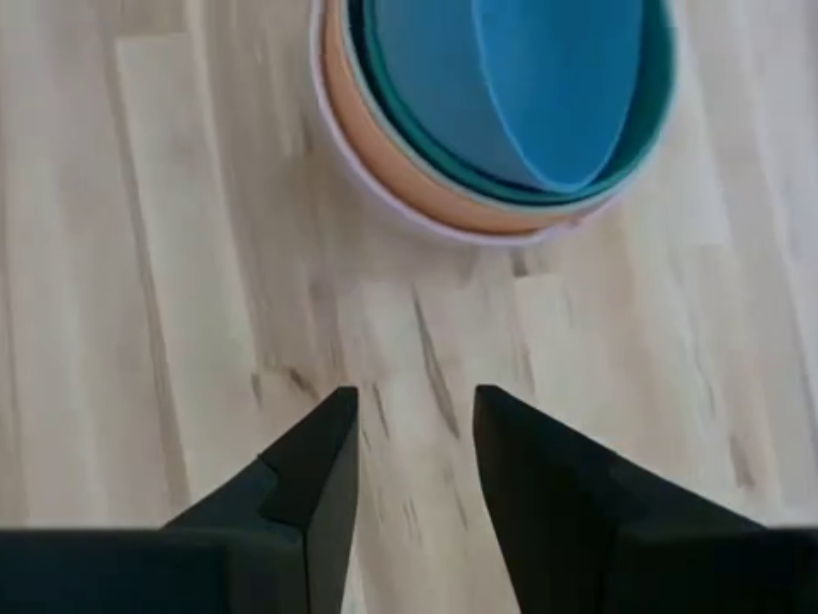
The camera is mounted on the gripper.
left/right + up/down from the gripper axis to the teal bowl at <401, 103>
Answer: Right 0.5 cm, up 5.6 cm.
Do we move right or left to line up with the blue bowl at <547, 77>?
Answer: Right.
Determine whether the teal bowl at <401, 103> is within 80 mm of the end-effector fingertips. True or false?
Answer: False.
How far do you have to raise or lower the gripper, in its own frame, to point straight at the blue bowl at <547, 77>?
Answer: Up 6.8 cm.
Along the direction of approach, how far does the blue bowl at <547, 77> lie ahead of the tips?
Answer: 18.5 cm.
